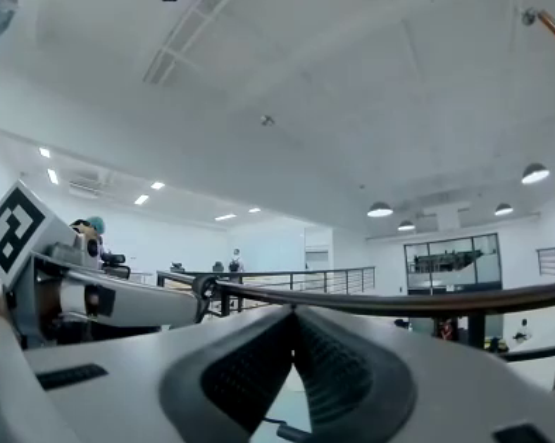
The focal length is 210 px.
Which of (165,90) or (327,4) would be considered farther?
(165,90)

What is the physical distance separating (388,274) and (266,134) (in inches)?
209.40

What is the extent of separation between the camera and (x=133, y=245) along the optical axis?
5.826 metres

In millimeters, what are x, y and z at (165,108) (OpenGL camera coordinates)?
(-1623, 1554, -2609)

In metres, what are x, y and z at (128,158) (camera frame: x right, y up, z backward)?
(-1.929, 0.770, -2.393)

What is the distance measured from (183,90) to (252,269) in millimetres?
5039

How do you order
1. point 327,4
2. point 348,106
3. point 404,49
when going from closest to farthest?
point 327,4 < point 404,49 < point 348,106

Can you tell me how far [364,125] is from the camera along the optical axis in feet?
10.856

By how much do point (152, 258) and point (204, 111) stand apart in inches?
196.54

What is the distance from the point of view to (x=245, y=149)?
3525 mm

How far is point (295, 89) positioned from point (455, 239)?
238.30 inches

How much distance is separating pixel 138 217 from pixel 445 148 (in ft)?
27.204

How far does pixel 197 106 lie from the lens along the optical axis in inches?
113.51

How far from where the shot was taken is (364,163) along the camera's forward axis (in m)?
4.423

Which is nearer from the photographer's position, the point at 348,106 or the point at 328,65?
the point at 328,65

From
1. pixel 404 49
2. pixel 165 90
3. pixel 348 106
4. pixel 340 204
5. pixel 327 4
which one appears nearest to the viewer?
pixel 327 4

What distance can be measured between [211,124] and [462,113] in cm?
426.0

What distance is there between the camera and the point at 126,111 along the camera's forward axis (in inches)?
89.92

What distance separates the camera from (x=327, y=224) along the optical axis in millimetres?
5233

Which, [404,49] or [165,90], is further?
[165,90]

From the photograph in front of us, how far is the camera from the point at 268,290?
3.919ft

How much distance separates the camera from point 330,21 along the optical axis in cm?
169.6

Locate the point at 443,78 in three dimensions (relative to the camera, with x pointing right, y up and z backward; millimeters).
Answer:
(2335, 2021, -2080)
